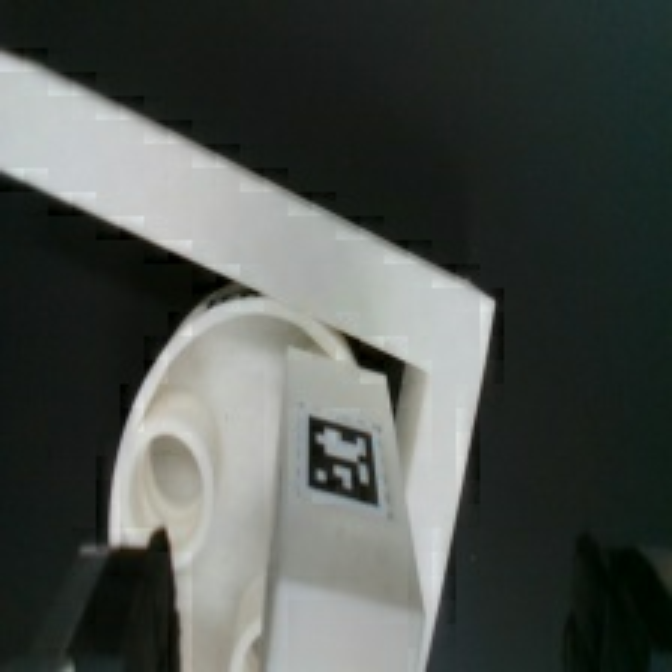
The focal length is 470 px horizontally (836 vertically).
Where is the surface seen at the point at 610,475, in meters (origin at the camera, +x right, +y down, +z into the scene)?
(0.123, 0.037, 0.217)

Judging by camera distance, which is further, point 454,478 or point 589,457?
point 589,457

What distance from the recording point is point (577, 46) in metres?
0.193

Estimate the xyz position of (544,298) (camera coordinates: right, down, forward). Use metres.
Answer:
(0.087, -0.008, 0.204)

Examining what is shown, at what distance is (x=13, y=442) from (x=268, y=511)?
100 mm

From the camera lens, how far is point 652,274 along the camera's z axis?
20.8cm

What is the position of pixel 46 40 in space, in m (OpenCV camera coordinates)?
(-0.106, -0.059, 0.171)

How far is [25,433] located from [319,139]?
0.432 feet

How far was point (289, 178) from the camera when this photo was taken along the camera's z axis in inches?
7.32

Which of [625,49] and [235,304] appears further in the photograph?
[625,49]

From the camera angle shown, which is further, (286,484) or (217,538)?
(217,538)

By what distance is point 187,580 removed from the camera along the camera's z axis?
191mm

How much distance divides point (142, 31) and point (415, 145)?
0.346 feet

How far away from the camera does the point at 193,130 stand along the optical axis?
0.590 ft

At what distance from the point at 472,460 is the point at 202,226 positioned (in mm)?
127

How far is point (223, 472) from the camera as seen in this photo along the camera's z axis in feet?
0.617

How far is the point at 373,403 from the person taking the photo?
157mm

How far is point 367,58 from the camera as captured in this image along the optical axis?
0.184 m

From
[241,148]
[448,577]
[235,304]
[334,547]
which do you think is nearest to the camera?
[334,547]

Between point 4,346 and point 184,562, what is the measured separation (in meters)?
0.085

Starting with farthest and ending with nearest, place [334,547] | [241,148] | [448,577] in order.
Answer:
[448,577] > [241,148] > [334,547]

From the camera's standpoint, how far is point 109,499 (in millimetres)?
192

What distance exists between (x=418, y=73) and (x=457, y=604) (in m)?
0.132
